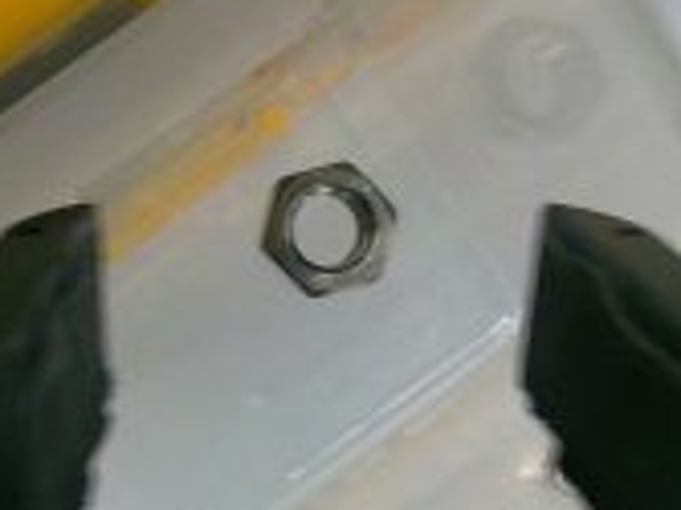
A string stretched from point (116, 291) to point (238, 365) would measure 2.4 in.
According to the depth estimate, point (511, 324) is 15.5 in from the camera.
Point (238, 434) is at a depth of 14.6 in.
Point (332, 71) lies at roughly 15.0 in from the camera.
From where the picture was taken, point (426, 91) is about 15.3 in away.
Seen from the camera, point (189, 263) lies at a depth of 14.5 in.
